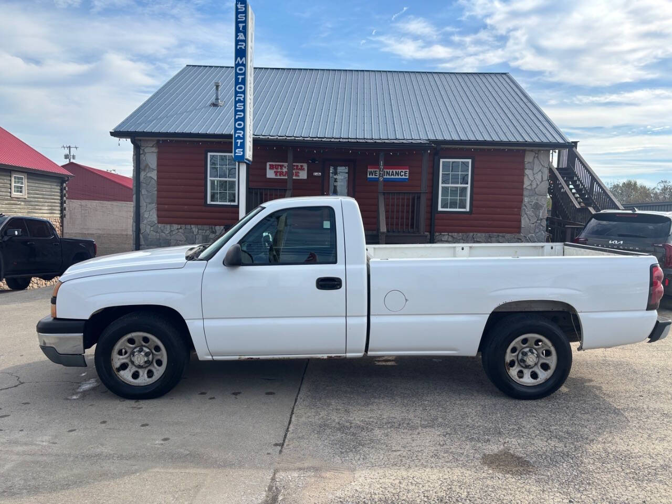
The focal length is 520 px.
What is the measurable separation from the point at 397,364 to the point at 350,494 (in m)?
2.76

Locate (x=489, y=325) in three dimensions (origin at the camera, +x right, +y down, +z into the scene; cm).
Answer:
(146, 70, 492)

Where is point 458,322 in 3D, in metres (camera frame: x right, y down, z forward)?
(1.10, 0.63, 4.66)

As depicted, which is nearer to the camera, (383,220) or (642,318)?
(642,318)

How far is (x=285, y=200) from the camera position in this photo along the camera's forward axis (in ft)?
15.9

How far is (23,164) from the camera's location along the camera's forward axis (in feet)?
77.9

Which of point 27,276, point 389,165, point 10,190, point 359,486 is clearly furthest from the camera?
point 10,190

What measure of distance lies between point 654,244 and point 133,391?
8496 millimetres

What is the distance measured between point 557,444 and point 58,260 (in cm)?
1139

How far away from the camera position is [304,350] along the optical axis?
465 cm

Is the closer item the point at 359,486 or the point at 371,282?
the point at 359,486

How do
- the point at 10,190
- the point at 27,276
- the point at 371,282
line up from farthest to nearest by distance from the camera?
the point at 10,190
the point at 27,276
the point at 371,282

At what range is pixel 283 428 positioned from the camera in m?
4.11

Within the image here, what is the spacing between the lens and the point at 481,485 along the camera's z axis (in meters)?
3.30

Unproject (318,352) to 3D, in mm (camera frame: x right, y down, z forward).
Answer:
(-155, 906, 4676)

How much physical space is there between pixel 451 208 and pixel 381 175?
2758 millimetres

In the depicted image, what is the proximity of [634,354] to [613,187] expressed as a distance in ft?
146

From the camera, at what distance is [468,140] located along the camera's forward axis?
13.9m

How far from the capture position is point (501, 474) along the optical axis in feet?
11.3

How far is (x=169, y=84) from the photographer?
17.0m

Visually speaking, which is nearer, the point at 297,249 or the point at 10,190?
the point at 297,249

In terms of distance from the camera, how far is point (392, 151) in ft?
47.6

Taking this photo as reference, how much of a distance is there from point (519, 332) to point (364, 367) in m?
1.79
